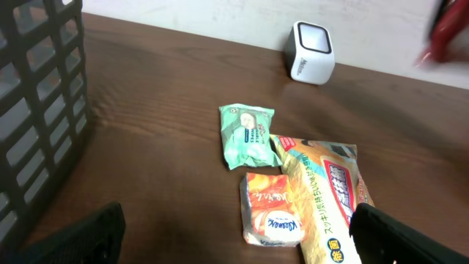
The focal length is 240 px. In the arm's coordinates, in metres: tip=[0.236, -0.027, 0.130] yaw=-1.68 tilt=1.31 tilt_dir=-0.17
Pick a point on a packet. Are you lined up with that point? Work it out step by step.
Packet: pixel (319, 167)
Going straight down, the gripper lands: below the image
Error right in the image: about 0.115 m
Error up in the image: about 0.119 m
Image right, in the arm's axes = (cos(yaw), sin(yaw)) = (cos(-1.68), sin(-1.68)) = (-0.109, -0.994)
Image up, in the arm's axes = (-sin(yaw), cos(yaw)) = (0.994, -0.109)
Move = error right * image right + error up * image up = 0.115 * (-0.109, -0.994) + 0.119 * (0.994, -0.109) = (0.106, -0.127) m
New position = tip + move = (0.236, -0.027) + (0.106, -0.127) = (0.342, -0.154) m
Length of the move = sqrt(0.106^2 + (-0.127)^2) = 0.165 m
Lined up (within 0.02 m)? 0.165 >= 0.02, so no
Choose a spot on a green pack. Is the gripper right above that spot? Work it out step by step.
Green pack: pixel (246, 119)
Going straight down, the gripper lands: below the image
Error right in the image: about 0.039 m
Error up in the image: about 0.200 m
Image right, in the arm's axes = (cos(yaw), sin(yaw)) = (cos(-1.68), sin(-1.68)) = (-0.109, -0.994)
Image up, in the arm's axes = (-sin(yaw), cos(yaw)) = (0.994, -0.109)
Move = error right * image right + error up * image up = 0.039 * (-0.109, -0.994) + 0.200 * (0.994, -0.109) = (0.195, -0.061) m
New position = tip + move = (0.236, -0.027) + (0.195, -0.061) = (0.431, -0.088) m
Length of the move = sqrt(0.195^2 + (-0.061)^2) = 0.204 m
Lined up (within 0.02 m)? 0.204 >= 0.02, so no
